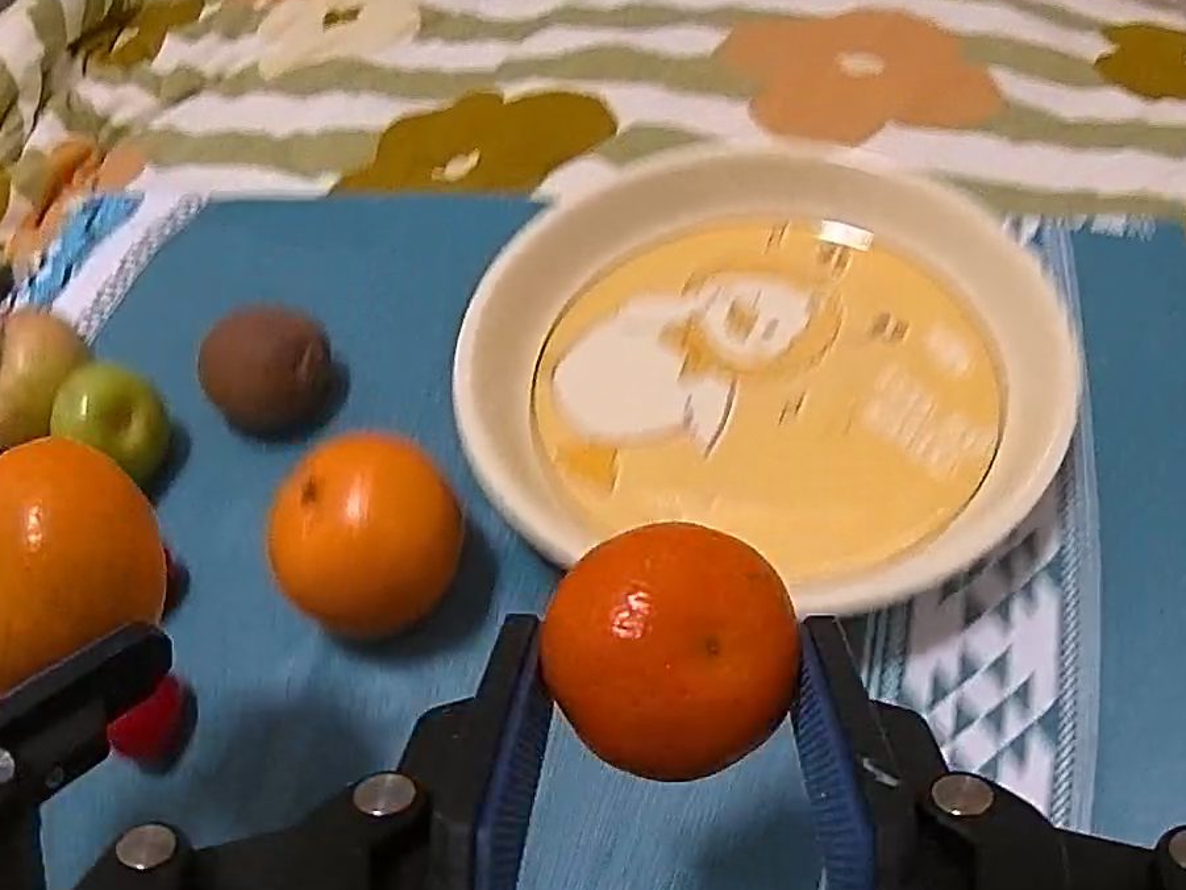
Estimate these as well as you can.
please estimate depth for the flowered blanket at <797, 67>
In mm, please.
Around 744 millimeters.
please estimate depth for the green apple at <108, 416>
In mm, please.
Around 257 millimeters.
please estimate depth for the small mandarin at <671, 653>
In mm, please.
Around 100 millimeters.
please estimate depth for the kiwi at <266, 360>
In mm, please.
Around 272 millimeters.
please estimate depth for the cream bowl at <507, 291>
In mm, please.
Around 278 millimeters.
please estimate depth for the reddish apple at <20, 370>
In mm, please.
Around 257 millimeters.
